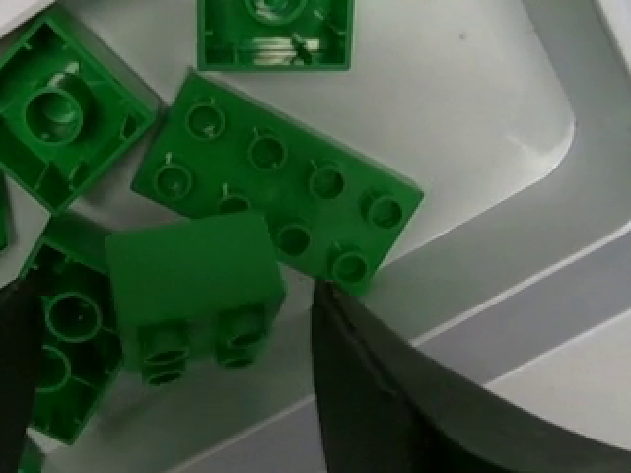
From this vantage point, how far off is the tray near x=503, y=83?
A. 0.19 m
B. 0.11 m
-> A. 0.19 m
Give me the side offset to the tray near x=503, y=83, measured from the fingertips.
A. 0.08 m right
B. 0.08 m left
-> A. 0.08 m right
